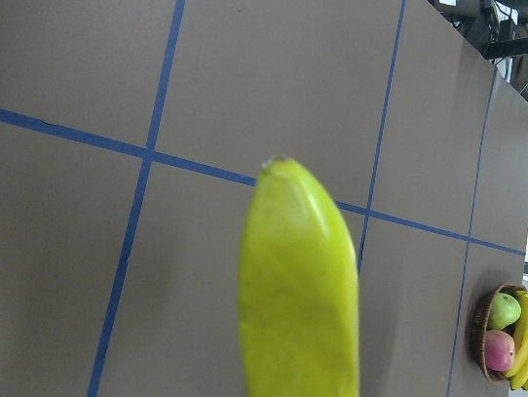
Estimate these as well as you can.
Query: Where should a robot be, right or left of the wicker basket near (481, 313), to push it away from the side edge of the picture it's nearest?
Result: right
Query: With the photo rotated by two full turns, is the banana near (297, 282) to the right or left of the red apple near (499, 342)?
Result: left
Query: If the red apple near (499, 342) and the banana swapped places, on which side of the red apple near (499, 342) would the banana then be in the image, left or right?
Result: right
Query: With focus locked on the green apple near (505, 311), does the banana sit in front of the focus or behind the focus?
Result: in front of the focus
Query: If depth is the z coordinate along the optical axis, pointing away from the lens, is the depth of the green apple near (505, 311) higher than that of the banana?
Result: yes
